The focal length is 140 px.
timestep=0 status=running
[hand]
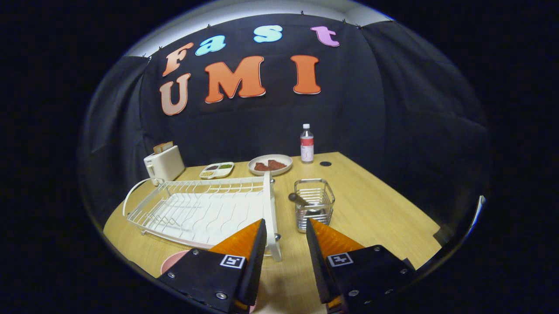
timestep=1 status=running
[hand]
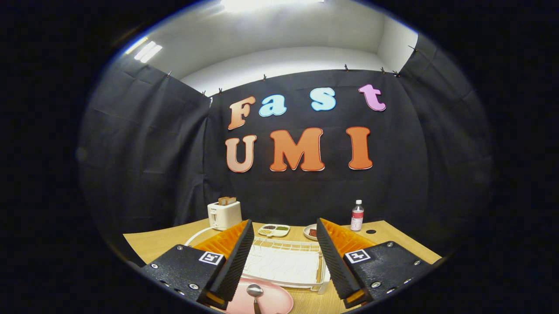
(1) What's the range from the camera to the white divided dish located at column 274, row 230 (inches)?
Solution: 25.9 inches.
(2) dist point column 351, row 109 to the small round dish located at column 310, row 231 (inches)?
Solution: 34.4 inches.
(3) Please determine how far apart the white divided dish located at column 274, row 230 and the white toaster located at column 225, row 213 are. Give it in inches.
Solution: 10.4 inches.
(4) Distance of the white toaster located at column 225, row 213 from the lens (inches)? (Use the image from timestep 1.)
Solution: 24.1 inches.
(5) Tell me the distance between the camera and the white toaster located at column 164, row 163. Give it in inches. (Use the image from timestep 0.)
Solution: 18.1 inches.
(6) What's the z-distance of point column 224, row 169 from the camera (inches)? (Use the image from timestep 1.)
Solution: 40.9 inches.
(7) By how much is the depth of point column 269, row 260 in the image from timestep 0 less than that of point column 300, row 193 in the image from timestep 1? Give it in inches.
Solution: 25.1 inches.
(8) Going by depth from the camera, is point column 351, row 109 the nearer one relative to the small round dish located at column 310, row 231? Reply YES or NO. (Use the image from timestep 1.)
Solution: NO.
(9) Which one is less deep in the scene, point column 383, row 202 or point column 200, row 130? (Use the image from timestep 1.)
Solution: Point column 383, row 202.
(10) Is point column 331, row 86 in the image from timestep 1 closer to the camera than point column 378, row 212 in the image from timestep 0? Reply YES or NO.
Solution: NO.
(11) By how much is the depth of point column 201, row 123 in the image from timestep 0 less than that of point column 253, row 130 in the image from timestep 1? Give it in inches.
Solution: 12.8 inches.
